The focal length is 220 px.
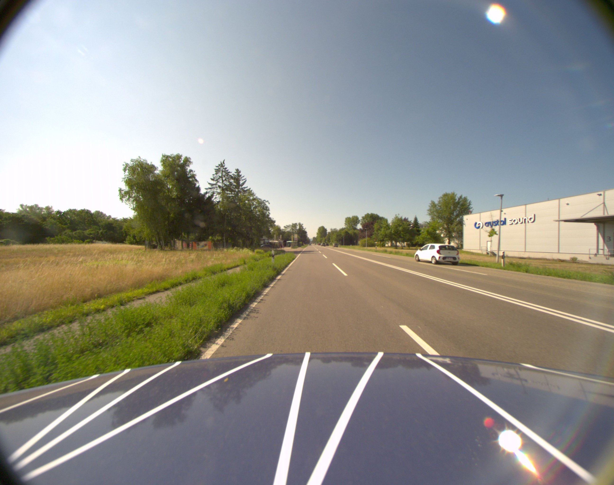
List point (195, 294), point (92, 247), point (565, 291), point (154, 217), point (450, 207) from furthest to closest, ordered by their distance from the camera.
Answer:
point (450, 207) > point (154, 217) > point (92, 247) > point (565, 291) > point (195, 294)

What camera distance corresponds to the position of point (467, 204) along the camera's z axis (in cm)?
6231

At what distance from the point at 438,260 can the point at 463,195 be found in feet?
218

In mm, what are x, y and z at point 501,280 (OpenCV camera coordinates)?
(8276, 1519, 9227)

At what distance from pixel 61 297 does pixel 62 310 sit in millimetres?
1009

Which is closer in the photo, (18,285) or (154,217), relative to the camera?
(18,285)

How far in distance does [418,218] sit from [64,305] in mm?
85143

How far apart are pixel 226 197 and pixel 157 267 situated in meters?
25.1

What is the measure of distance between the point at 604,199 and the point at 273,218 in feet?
160

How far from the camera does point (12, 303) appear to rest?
16.8 ft

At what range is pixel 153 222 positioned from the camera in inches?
1391

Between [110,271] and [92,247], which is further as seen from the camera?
[92,247]

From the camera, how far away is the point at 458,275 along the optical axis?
10.6 meters

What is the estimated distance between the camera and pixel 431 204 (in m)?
72.0

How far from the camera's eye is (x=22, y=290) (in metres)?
5.59

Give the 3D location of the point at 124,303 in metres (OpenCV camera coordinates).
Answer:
(-5.30, 1.69, 6.23)

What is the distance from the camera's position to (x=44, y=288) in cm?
599

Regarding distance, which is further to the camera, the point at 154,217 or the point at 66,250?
the point at 154,217

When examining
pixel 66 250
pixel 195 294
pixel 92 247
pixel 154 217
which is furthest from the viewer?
pixel 154 217

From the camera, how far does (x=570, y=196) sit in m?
31.4

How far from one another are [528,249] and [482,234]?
10548mm

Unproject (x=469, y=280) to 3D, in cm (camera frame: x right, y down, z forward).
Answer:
(664, 147, 886)

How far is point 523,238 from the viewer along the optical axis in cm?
3848
